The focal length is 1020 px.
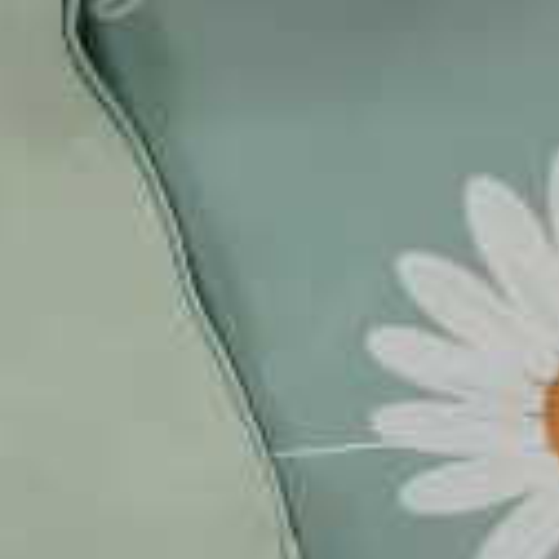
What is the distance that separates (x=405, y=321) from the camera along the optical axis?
9.25 inches

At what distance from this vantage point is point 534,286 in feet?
0.726

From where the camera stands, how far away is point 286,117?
22.8 centimetres

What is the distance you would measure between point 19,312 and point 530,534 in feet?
0.475

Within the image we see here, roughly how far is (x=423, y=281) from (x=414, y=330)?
0.040ft

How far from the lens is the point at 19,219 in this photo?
26.4 centimetres

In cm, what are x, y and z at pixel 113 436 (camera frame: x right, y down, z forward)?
(-4.6, 4.4, 28.0)

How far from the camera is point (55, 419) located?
0.935 feet

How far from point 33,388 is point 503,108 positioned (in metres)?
0.149

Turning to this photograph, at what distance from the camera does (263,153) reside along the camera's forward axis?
9.16 inches

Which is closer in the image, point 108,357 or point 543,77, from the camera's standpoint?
point 543,77

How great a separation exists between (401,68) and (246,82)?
1.35 inches

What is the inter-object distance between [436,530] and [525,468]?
0.097 ft

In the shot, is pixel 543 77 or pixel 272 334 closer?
pixel 543 77

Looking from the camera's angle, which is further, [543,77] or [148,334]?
[148,334]

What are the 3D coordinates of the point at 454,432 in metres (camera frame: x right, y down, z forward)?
(0.041, 0.036, 0.240)

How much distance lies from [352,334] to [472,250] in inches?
1.39

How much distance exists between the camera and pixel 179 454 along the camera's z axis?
0.273 metres

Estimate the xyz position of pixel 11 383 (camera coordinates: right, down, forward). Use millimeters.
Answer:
(-77, 29, 286)

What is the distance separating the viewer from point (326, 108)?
22.4 cm

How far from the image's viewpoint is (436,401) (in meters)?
0.239
